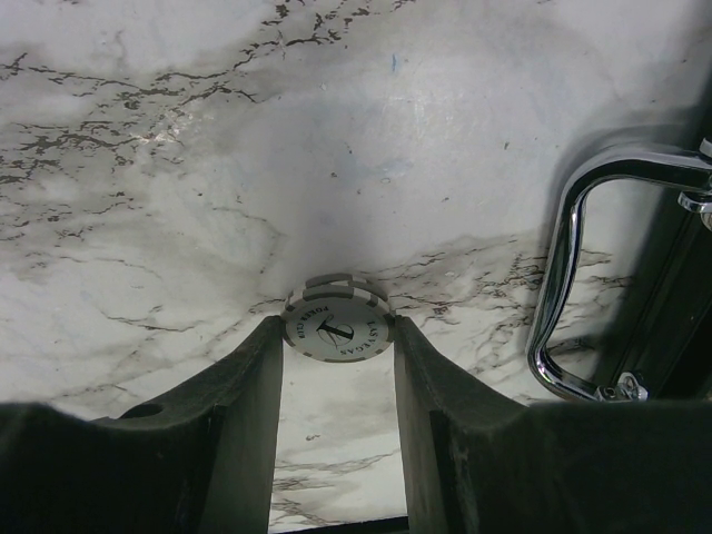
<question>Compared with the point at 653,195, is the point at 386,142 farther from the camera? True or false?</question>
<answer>false</answer>
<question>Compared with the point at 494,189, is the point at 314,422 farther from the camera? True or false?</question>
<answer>true</answer>
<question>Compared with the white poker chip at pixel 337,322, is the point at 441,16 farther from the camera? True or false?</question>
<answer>false</answer>
